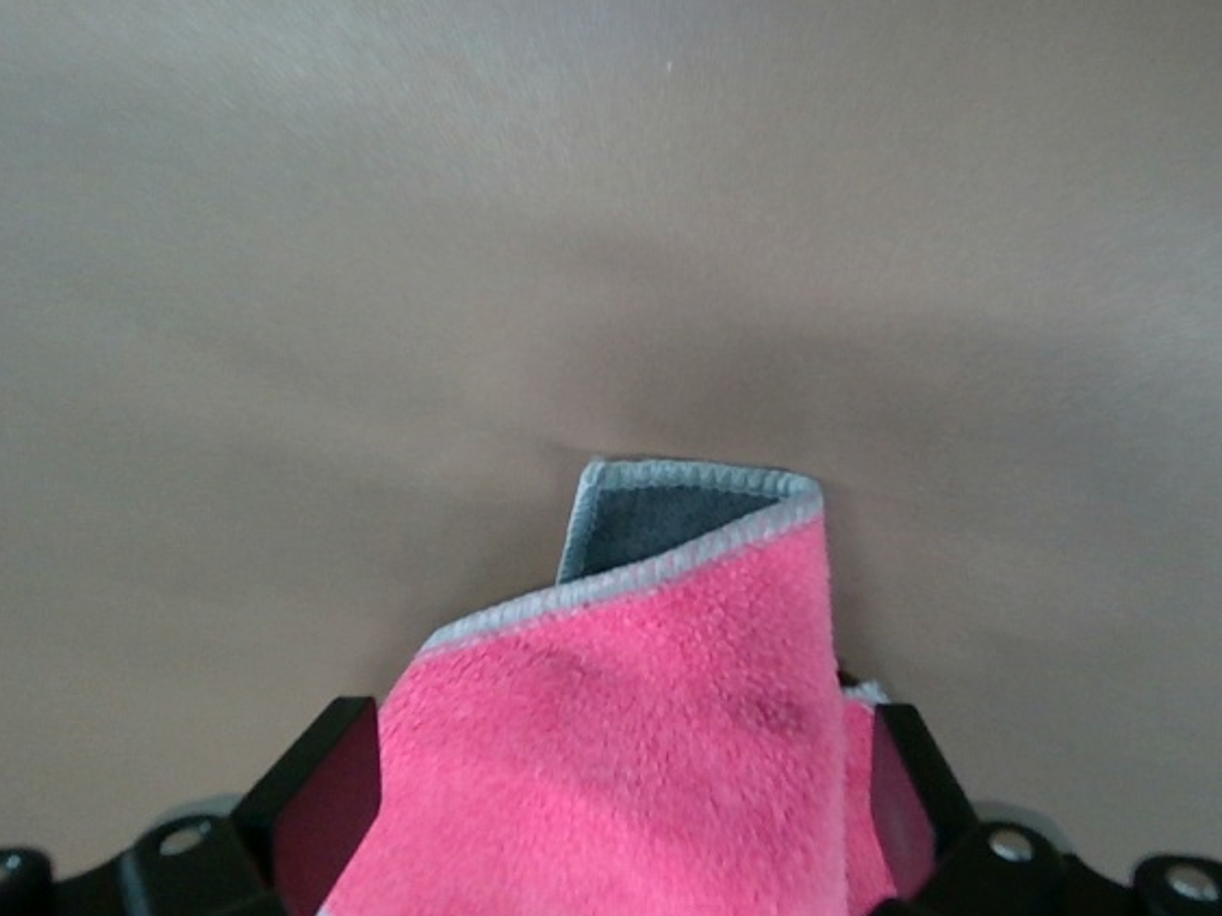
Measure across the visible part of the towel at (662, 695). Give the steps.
True size ≈ 12.2 cm
Endpoints: (389, 695), (880, 695)
Size in pixels = 880 - 389 = 491 px
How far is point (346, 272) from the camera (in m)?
0.19
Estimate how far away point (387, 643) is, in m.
0.21
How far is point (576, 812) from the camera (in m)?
0.19
